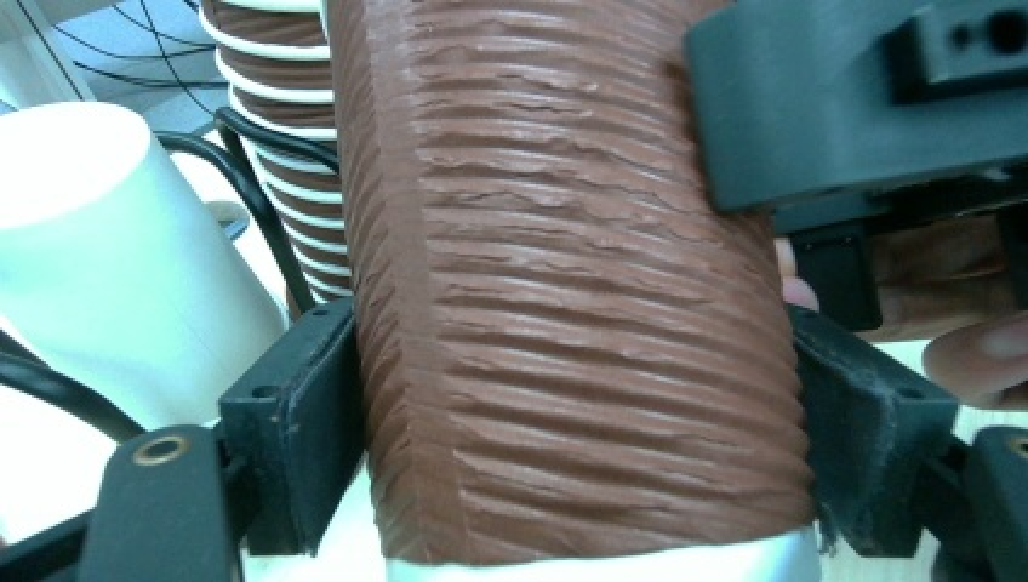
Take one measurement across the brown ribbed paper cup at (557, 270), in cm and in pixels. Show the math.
Real size ≈ 5.7 cm
Endpoints: (355, 290), (772, 249)
Size in pixels = √((772 − 355)² + (290 − 249)²) = 419 px
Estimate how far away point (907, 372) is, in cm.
7.0
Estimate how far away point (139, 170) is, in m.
0.135
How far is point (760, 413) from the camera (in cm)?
6.3
